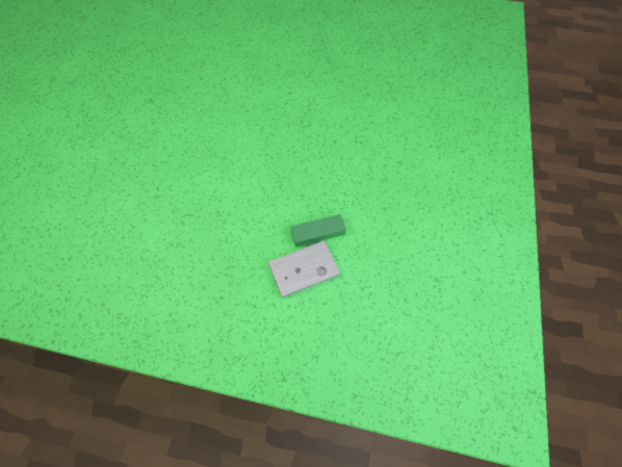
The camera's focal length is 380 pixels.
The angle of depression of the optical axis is 66°.
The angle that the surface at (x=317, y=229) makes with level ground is 0°.
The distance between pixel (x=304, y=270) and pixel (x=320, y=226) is 0.068 metres.
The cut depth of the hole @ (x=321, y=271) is 0.009 metres.
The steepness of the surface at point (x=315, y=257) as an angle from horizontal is 0°.
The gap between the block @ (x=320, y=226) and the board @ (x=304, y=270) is 0.005 metres.
